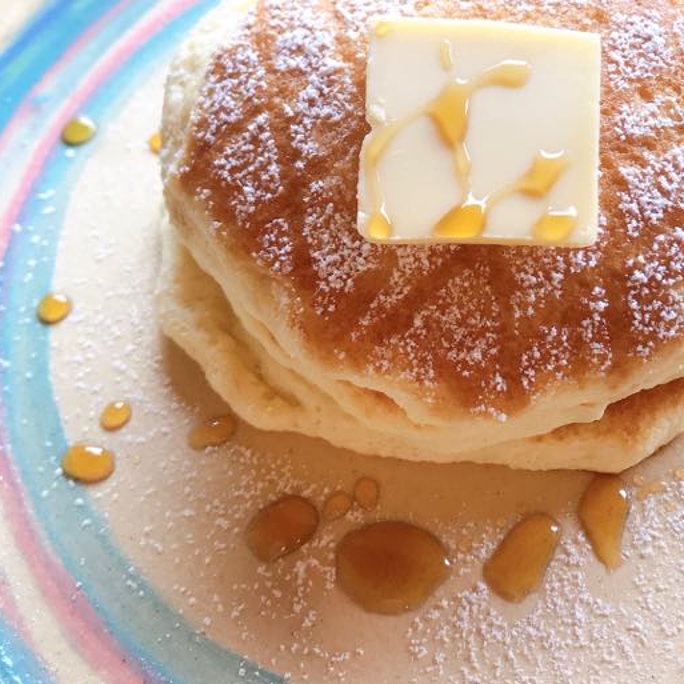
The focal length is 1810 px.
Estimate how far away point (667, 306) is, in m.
0.345
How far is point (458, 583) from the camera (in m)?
0.355
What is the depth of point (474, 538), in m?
0.359
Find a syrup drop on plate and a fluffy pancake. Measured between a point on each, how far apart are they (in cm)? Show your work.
Syrup drop on plate: pixel (391, 567), depth ≈ 35.6 cm
Fluffy pancake: pixel (487, 303), depth ≈ 34.4 cm
Difference in the image plane ≈ 5.6 cm
Depth difference = 35.6 - 34.4 = 1.2 cm
Straight-line distance = sqrt(difference in the image plane^2 + depth difference^2) = sqrt(5.6^2 + 1.2^2) = 5.7 cm
